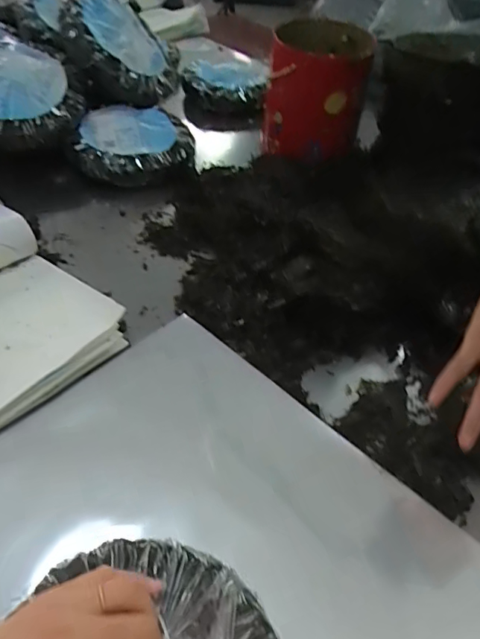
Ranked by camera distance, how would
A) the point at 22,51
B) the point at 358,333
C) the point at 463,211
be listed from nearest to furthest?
1. the point at 358,333
2. the point at 463,211
3. the point at 22,51

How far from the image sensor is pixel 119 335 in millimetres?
507

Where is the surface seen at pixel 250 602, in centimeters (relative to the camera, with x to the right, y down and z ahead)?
(0.7, 19.6, 32.9)

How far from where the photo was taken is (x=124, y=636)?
266 mm

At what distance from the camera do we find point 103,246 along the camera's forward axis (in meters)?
0.633

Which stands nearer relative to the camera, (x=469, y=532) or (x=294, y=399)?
(x=469, y=532)

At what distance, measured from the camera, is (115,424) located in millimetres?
475

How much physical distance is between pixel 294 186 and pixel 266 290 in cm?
22.9

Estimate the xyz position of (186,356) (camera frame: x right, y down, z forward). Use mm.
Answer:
(-57, 40, 510)

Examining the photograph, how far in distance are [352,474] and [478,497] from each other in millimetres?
111

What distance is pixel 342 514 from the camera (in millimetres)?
429

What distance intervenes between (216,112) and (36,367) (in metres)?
0.656

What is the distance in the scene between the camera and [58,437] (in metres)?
0.456

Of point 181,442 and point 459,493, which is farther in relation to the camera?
point 181,442

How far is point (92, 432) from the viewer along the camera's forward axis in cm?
46.7

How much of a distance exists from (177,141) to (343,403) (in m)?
0.525

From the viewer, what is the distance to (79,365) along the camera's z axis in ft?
1.590

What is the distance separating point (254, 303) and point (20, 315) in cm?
25.9

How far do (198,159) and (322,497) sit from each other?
582 millimetres

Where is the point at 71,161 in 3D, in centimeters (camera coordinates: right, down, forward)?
(-26.4, -24.6, 73.9)

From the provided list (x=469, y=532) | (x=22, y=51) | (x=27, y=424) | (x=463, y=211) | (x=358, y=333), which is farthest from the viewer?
(x=22, y=51)

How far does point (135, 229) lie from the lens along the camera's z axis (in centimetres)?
66.6

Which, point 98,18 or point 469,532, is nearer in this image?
point 469,532
